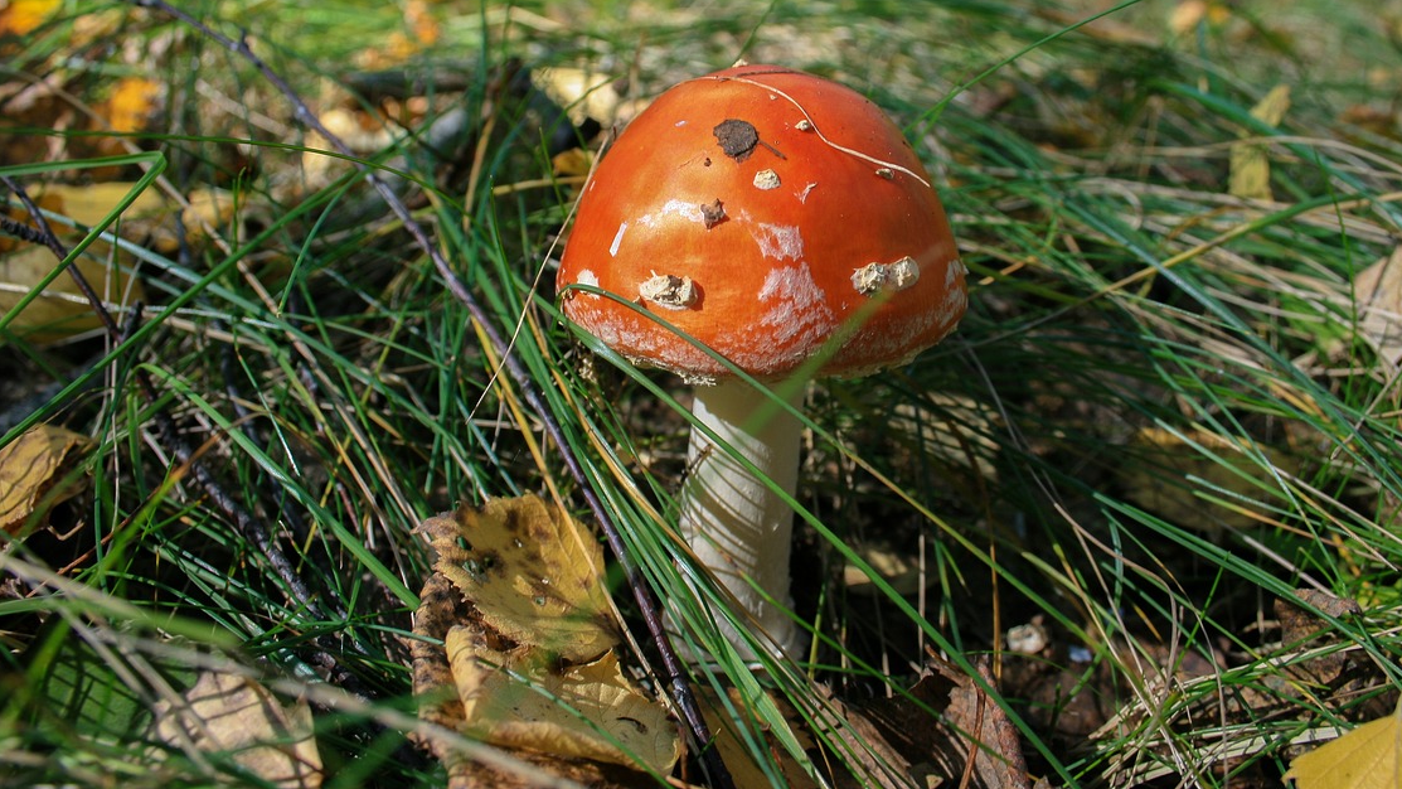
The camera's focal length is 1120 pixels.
From the viewpoint of this shot, is the yellow withered leaf @ column 559, row 707 under 46 centimetres away?
=> yes
In terms of distance to the camera, which is greater: the white mushroom stem @ column 747, row 502 or the fly agaric mushroom @ column 756, row 284?
=> the white mushroom stem
Who's closer to the camera, the surface at column 886, row 328 or the surface at column 1130, row 480?
=> the surface at column 886, row 328
